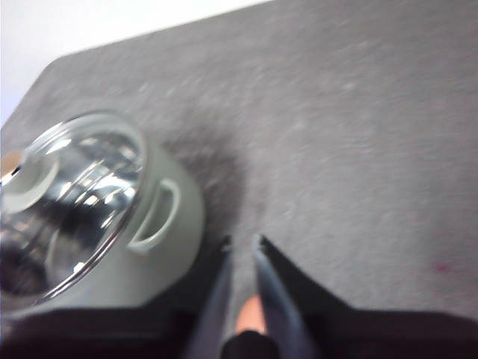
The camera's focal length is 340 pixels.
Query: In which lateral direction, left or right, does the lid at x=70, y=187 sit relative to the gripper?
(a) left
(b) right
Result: a
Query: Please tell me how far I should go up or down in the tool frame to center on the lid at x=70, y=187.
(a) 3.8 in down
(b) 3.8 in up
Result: a
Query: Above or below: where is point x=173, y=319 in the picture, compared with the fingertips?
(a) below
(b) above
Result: a
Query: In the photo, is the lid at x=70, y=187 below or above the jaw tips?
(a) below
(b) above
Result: b
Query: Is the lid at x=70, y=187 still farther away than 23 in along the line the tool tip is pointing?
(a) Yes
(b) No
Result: b
